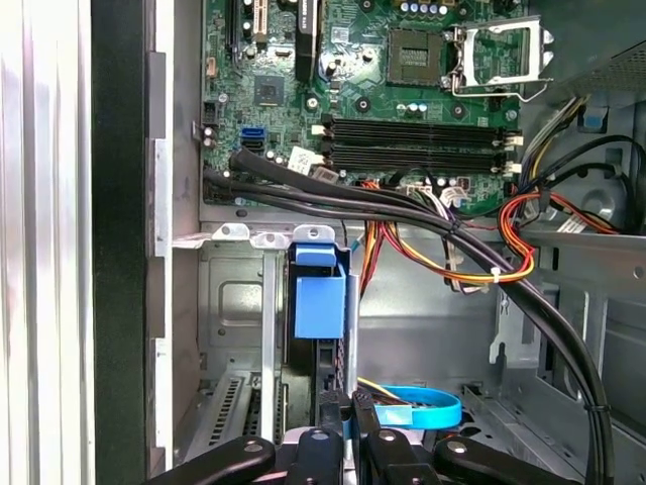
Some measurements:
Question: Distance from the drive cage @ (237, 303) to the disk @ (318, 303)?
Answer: 0.17 metres

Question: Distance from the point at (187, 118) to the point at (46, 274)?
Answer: 0.17 metres

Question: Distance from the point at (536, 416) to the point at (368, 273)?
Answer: 0.17 metres

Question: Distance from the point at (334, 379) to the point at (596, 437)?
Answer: 0.15 metres

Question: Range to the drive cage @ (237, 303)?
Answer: 0.32 metres

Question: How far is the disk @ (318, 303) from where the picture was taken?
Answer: 0.17 metres

